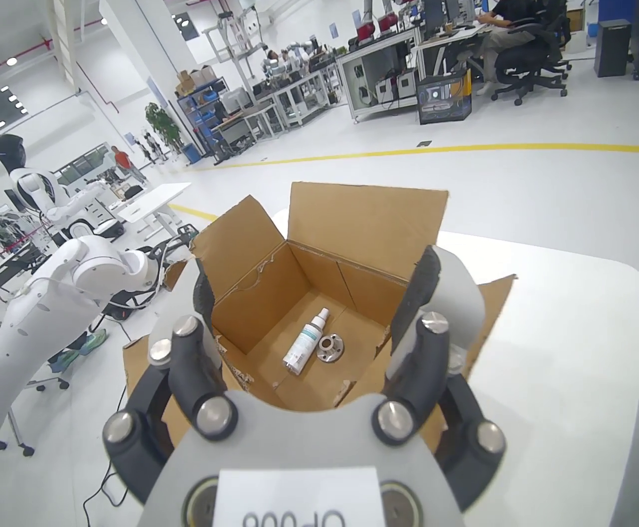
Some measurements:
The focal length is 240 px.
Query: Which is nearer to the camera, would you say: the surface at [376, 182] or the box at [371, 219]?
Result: The box at [371, 219].
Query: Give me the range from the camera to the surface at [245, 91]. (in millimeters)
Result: 5252 mm.
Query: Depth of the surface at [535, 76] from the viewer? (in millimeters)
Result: 2121 mm.
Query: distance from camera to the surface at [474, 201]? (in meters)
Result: 1.456 m.
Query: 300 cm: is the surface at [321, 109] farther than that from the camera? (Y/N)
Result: Y.
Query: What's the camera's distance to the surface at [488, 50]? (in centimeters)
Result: 230.6 cm.
